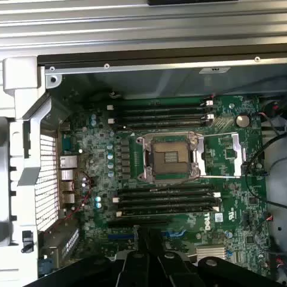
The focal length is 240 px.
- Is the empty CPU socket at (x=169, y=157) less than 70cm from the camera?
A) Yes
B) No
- A) Yes
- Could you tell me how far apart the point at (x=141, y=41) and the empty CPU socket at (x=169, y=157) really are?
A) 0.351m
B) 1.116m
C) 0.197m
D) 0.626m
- C) 0.197m
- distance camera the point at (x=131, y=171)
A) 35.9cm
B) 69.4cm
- A) 35.9cm
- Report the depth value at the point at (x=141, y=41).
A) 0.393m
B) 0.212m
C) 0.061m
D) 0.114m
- A) 0.393m
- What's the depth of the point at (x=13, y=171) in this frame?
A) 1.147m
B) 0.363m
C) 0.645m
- B) 0.363m
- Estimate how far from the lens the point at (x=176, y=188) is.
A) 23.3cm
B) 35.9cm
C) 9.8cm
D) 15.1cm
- B) 35.9cm
